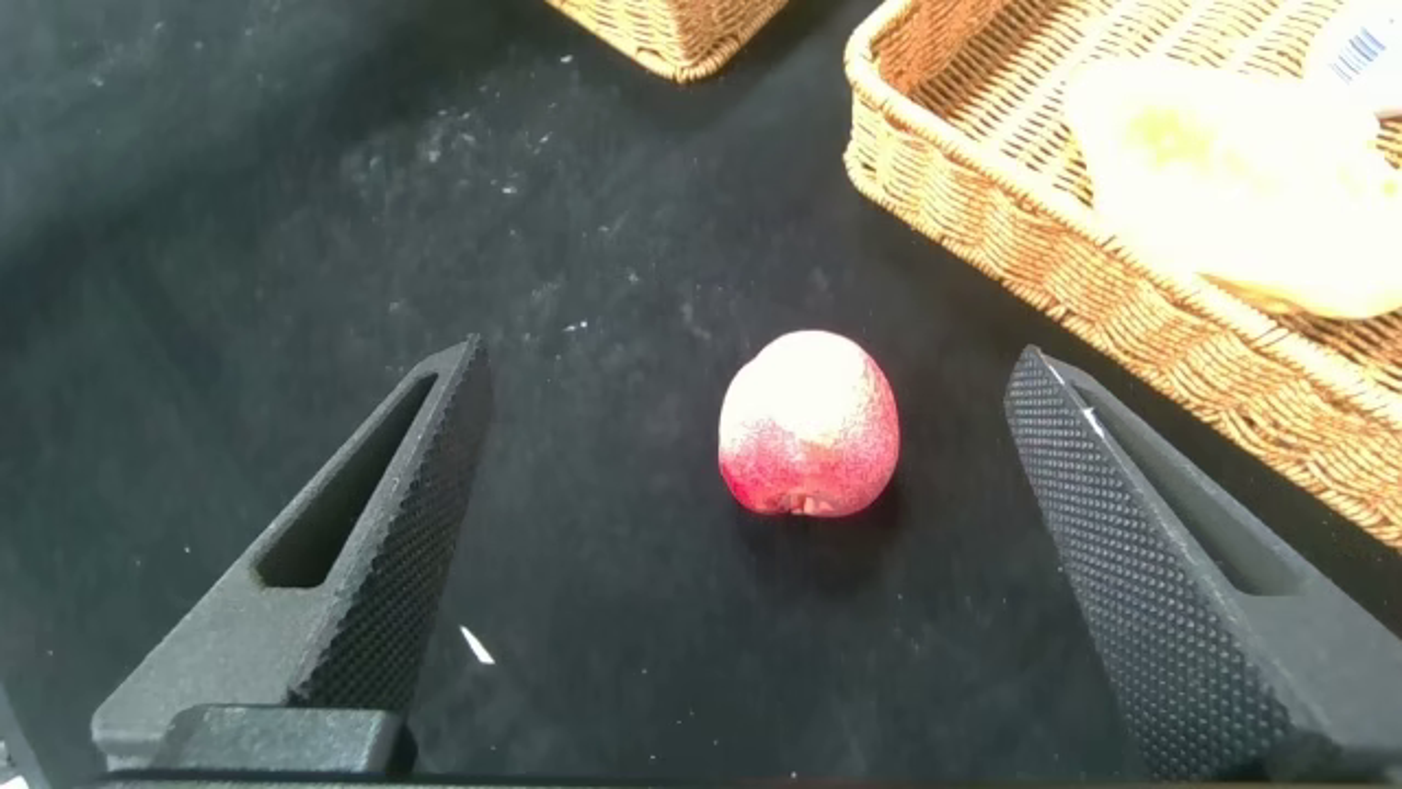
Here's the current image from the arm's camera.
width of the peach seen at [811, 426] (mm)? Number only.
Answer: 65
